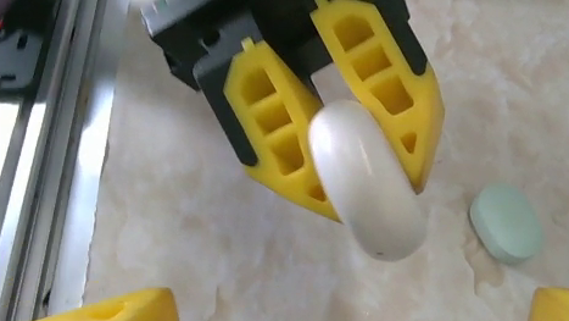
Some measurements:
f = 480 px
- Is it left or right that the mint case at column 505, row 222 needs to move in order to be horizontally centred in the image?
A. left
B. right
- A
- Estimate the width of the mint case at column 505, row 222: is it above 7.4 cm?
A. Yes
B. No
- B
